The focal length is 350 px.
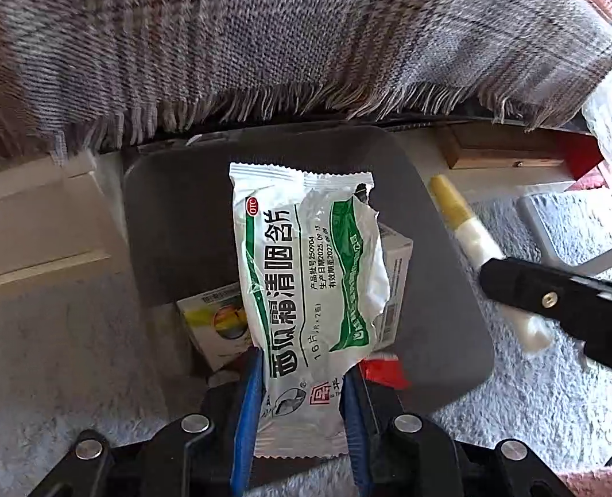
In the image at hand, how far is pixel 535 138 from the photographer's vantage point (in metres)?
0.559

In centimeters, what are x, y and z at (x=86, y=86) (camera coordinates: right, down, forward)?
(-10.5, -8.0, 13.4)

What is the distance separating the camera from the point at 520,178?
569 mm

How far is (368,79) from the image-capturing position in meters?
0.199

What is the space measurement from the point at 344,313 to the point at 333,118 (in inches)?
6.18

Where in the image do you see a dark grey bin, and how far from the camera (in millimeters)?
[440, 266], 233 millimeters

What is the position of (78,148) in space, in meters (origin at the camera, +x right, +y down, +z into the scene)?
(-0.129, -0.059, 0.166)

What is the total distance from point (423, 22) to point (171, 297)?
268 mm

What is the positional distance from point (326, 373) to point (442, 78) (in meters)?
0.218

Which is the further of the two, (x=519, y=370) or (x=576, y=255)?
(x=576, y=255)

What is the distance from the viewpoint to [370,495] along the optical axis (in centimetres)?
6.3

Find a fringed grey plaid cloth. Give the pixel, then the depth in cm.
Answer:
(216, 14), 13.0 cm

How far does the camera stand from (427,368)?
232 mm

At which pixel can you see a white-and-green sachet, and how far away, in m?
(310, 288), 0.124 m

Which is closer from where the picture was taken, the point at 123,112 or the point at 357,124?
the point at 123,112

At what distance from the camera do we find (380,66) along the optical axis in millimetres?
190

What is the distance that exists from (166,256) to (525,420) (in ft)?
1.826

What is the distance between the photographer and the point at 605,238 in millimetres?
667

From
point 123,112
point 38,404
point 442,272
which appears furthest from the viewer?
point 38,404

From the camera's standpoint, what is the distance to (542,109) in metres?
0.274
